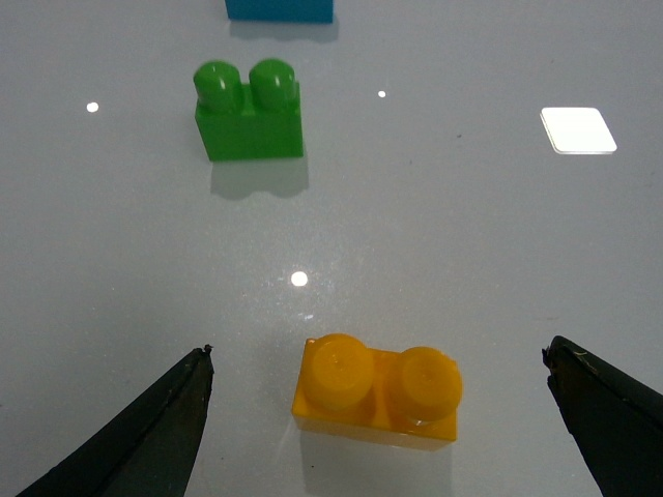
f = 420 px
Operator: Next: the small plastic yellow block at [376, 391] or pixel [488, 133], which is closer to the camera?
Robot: small plastic yellow block at [376, 391]
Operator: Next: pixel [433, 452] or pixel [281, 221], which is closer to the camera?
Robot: pixel [433, 452]
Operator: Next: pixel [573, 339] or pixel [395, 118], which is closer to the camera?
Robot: pixel [573, 339]
